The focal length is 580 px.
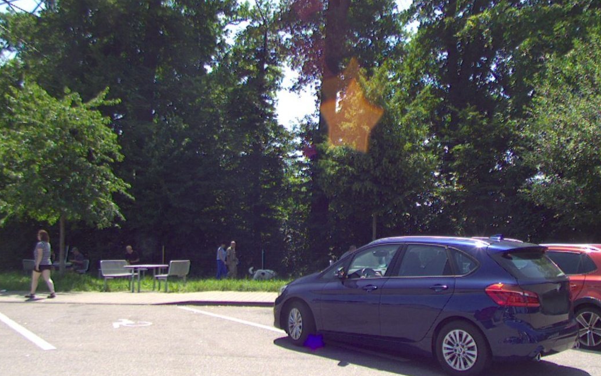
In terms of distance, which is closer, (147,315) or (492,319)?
(492,319)

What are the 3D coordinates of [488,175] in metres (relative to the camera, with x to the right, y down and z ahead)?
(8.13, -0.51, 24.95)

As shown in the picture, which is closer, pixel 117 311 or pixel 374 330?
pixel 374 330

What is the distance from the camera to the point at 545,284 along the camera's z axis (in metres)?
6.20

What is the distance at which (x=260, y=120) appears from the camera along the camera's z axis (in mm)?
27652

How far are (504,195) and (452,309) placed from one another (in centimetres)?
1899

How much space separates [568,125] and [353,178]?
7.30 meters

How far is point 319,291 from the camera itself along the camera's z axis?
7.97m

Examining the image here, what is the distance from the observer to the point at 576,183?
17988 mm

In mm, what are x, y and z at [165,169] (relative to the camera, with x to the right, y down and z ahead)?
(-6026, -777, 26151)

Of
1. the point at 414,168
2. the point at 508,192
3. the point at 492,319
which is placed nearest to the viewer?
the point at 492,319

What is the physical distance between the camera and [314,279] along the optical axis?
8.15m

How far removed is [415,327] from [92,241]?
25.8m

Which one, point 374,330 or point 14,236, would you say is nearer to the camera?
point 374,330

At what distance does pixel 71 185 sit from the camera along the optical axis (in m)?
17.8

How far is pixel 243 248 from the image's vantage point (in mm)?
29408

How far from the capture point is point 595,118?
17305mm

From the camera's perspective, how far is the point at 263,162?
2750 cm

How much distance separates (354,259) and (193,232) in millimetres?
20906

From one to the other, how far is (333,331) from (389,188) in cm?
1070

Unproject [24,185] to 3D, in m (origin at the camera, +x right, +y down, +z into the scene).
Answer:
(-8.22, -0.05, 17.44)

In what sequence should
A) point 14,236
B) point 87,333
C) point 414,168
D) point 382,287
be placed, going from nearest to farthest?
point 382,287, point 87,333, point 414,168, point 14,236

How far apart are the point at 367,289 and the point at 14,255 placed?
28078 mm
